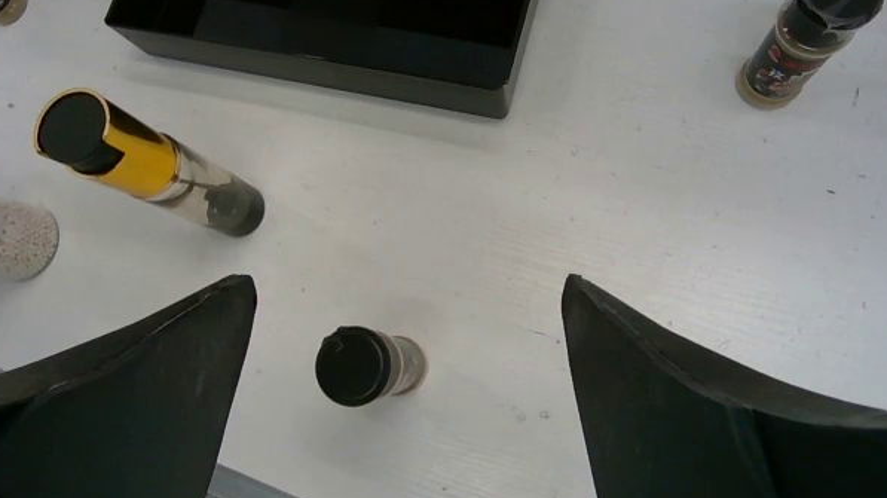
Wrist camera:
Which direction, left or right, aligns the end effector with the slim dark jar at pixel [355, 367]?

Left.

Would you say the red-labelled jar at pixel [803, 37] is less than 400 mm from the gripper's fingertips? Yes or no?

Yes.

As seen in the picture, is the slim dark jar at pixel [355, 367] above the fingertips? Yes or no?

No.

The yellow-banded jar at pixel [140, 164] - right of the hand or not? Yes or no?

No.

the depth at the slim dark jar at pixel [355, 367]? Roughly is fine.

301 mm.

